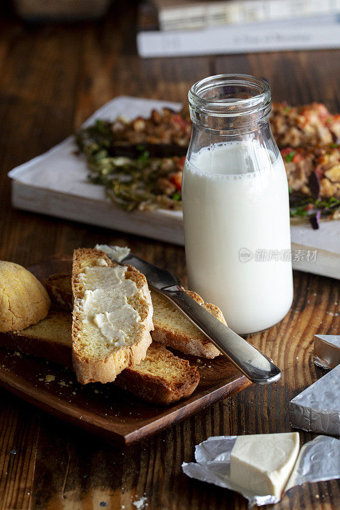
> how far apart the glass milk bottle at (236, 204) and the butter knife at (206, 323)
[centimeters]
Looks like 6.7 centimeters.
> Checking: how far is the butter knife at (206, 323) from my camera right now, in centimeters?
Depth: 52.1 centimeters.
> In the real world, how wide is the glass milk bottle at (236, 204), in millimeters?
My estimate is 57 millimeters.
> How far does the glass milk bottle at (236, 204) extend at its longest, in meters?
I make the glass milk bottle at (236, 204) about 0.142 meters.
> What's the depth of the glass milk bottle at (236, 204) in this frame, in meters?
Looks like 0.534 meters.
